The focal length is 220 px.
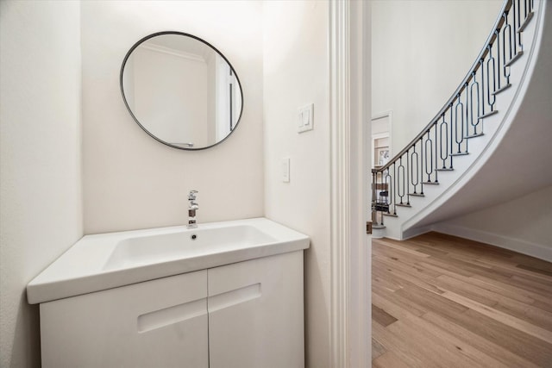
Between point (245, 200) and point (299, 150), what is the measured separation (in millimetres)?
557

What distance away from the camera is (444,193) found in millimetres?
2842

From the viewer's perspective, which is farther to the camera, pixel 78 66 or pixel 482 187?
pixel 482 187

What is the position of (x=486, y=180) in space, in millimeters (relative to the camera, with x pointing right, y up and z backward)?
(2462, 40, -2525)

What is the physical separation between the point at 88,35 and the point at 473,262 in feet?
12.7

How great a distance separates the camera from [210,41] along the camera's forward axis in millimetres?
1314

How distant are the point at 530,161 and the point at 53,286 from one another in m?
3.70

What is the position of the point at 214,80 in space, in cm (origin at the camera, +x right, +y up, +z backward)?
(-38, 64, -133)

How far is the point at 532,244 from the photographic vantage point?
267cm

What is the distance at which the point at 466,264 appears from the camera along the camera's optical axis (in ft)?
7.99

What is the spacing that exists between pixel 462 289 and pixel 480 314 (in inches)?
15.5

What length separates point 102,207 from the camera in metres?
1.10

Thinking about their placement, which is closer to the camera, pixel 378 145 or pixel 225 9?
pixel 225 9

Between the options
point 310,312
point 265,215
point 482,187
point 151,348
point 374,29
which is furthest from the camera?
point 374,29

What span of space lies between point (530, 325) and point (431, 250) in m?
1.55

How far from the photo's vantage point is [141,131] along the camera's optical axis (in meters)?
1.17

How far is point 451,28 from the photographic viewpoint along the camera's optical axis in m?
3.78

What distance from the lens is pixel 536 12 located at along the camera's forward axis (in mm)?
1742

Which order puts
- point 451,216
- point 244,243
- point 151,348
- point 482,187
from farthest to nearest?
point 451,216
point 482,187
point 244,243
point 151,348

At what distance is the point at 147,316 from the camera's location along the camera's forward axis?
2.37 feet

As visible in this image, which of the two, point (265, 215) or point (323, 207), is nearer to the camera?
point (323, 207)

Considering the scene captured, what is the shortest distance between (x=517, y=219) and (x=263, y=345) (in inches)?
151

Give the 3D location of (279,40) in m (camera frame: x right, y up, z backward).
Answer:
(0.02, 0.83, -1.24)
